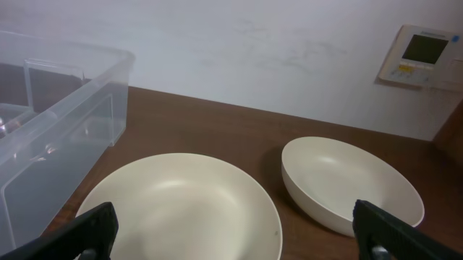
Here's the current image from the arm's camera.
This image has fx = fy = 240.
The container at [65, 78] sits on which side of the fingers, left or right?
Left
Please estimate how far the white bowl at [335, 174] lies ahead of the gripper tips along its pointing axis. [inches] No need to be exact.
11 inches
Measured only along the gripper's pointing direction, how far away from the fingertips is the container? [inches] No need to be exact.
13 inches
Do I correct left or right to get aligned with the white bowl at [335, 174]?
Right
